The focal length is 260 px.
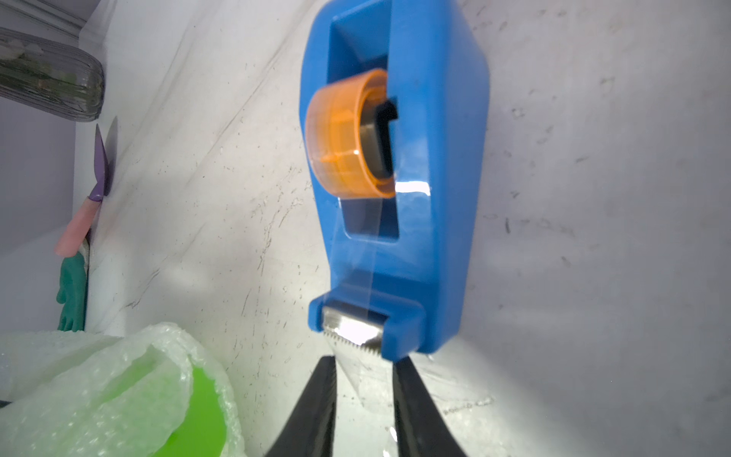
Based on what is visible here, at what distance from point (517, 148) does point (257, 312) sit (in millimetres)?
175

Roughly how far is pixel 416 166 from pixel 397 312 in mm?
44

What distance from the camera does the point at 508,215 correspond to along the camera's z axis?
0.097 m

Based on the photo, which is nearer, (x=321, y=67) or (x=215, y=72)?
(x=321, y=67)

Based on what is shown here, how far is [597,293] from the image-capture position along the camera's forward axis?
83 millimetres

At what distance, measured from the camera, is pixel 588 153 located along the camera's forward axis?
8.5cm

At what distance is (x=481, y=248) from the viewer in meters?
0.102

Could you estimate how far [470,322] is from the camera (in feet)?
0.345

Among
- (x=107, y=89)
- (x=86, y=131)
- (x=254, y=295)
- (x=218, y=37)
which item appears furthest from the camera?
(x=86, y=131)

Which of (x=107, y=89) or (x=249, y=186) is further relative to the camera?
(x=107, y=89)

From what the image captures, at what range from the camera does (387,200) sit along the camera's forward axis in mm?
90

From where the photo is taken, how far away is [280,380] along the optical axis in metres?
0.165

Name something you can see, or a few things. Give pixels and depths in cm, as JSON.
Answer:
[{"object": "green glove", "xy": [71, 293], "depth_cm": 43.8}, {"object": "blue tape dispenser", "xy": [431, 198], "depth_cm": 7.7}]

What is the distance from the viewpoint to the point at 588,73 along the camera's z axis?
0.281 feet

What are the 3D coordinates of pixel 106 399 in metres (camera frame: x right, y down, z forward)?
(-0.117, 0.075, 0.117)

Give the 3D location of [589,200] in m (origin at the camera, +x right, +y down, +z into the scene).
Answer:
(0.076, -0.007, 0.085)

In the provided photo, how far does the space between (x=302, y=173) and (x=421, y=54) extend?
0.102m

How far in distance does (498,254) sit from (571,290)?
0.079 ft
